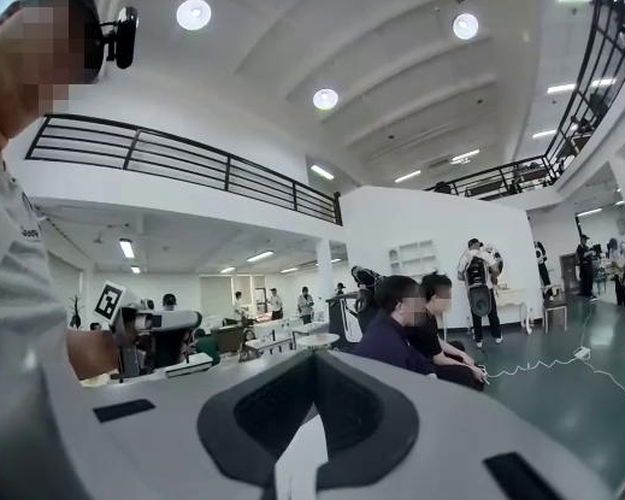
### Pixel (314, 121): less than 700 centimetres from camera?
yes

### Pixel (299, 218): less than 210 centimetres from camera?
no

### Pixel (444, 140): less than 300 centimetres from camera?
no

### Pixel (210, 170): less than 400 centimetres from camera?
yes

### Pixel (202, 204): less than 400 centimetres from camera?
yes

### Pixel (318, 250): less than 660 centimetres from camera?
yes

